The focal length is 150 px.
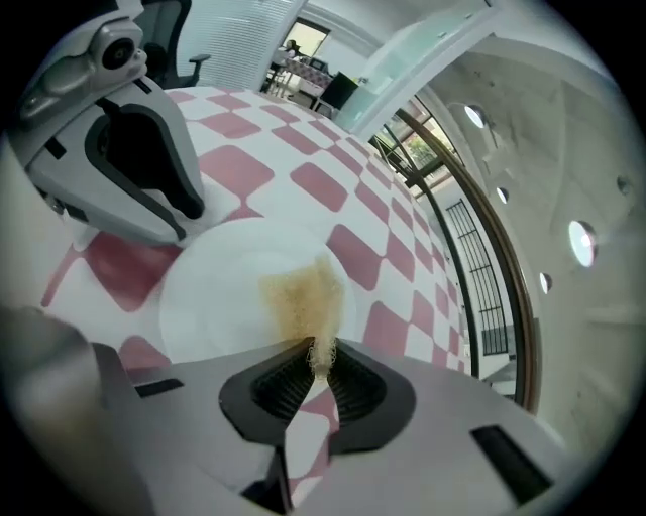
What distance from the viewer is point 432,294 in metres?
0.270

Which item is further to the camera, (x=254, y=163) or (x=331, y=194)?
(x=331, y=194)

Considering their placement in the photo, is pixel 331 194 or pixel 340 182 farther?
pixel 340 182

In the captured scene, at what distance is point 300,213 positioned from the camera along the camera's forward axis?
16.6 cm

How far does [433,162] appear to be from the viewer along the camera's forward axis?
0.691m

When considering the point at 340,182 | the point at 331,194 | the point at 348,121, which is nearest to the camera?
the point at 331,194

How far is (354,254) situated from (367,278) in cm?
3.5

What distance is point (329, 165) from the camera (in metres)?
0.238

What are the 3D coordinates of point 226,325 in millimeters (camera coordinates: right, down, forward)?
(-67, 45, 91)

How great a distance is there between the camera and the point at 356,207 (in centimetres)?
23.0

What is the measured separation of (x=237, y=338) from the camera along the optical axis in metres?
0.092

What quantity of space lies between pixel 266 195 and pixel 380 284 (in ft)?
0.577

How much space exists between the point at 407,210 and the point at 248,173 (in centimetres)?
36.9

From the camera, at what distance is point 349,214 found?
213 millimetres

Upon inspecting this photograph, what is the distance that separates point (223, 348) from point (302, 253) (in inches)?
3.95

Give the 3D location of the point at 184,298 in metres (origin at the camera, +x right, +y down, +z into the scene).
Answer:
(-0.094, 0.026, 0.080)

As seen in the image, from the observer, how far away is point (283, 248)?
13.4 cm

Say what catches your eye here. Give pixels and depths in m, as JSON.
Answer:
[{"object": "yellow sponge", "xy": [301, 295], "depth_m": 0.120}, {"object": "white plate", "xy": [223, 283], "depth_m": 0.100}]
